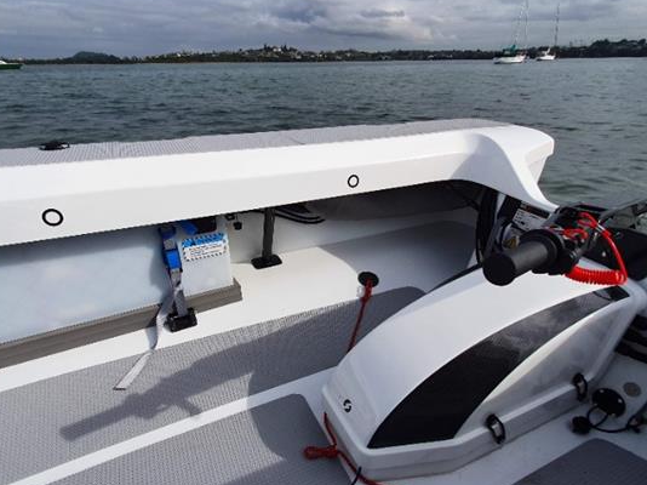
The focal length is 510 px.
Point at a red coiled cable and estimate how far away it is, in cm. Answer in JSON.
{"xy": [588, 272], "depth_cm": 104.3}
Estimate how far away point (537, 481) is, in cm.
146.7
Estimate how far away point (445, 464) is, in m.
1.455
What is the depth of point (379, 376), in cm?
135.2
